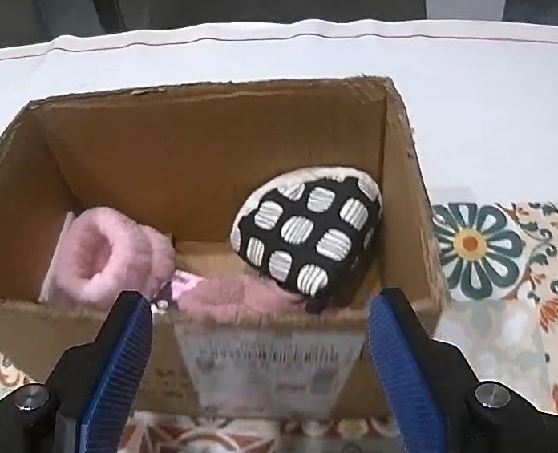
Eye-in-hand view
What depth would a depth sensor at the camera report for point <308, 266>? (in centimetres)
27.3cm
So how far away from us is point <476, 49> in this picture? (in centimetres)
51.9cm
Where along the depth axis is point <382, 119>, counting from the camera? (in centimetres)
27.8cm
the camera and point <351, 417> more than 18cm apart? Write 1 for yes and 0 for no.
1
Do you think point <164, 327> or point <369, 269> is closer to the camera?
Point <164, 327>
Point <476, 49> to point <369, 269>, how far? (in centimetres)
34.8cm
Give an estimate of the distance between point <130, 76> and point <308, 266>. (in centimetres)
38.6cm
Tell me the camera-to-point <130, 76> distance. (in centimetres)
54.5cm
